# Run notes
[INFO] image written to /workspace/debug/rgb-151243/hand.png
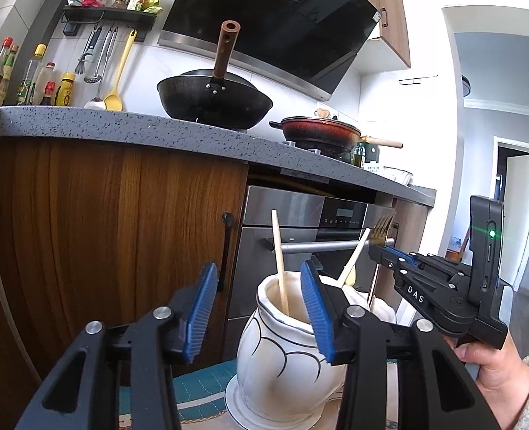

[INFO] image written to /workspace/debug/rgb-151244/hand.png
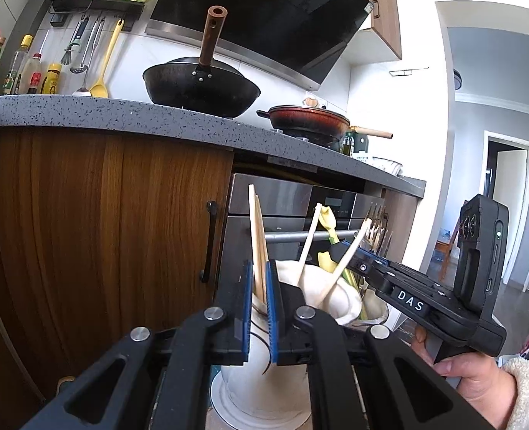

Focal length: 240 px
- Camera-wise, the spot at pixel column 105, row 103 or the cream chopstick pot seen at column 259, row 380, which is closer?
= cream chopstick pot seen at column 259, row 380
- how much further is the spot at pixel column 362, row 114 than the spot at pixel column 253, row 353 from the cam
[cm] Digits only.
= 115
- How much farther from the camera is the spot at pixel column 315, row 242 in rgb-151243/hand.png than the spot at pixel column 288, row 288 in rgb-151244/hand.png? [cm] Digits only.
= 41
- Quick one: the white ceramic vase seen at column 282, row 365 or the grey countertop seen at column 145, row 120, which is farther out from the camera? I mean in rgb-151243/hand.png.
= grey countertop
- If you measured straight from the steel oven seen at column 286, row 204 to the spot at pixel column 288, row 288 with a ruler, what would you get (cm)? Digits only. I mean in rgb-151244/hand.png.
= 41
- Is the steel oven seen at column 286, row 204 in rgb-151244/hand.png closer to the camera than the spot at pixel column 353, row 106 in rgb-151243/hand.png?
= Yes.
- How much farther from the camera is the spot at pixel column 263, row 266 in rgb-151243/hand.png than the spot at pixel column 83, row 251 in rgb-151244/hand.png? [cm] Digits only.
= 20
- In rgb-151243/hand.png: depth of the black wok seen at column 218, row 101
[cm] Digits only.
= 54
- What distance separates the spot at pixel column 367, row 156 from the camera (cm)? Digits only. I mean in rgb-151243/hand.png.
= 114
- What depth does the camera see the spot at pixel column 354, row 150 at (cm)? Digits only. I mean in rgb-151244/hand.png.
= 113
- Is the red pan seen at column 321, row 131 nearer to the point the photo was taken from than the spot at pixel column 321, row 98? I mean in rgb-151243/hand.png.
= Yes.
